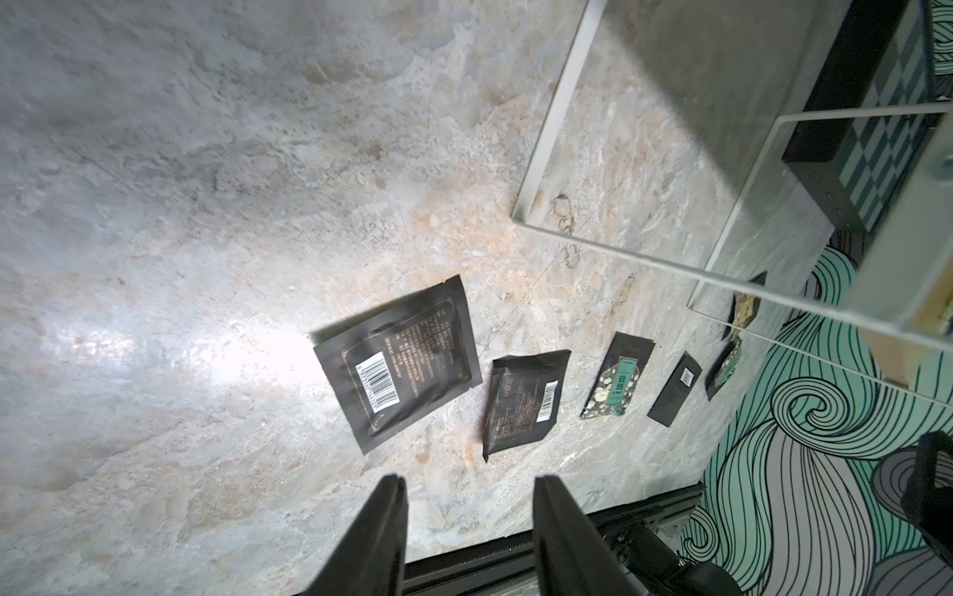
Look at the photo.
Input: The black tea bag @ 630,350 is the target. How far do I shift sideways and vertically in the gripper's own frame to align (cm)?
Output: 16.2cm to the right, 10.4cm down.
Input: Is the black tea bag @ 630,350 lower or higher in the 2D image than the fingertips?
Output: Higher.
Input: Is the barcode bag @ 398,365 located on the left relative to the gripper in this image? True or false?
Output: True.
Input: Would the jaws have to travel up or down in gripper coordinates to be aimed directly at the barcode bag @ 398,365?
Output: Down.
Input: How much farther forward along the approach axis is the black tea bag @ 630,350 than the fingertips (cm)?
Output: About 21.8cm.
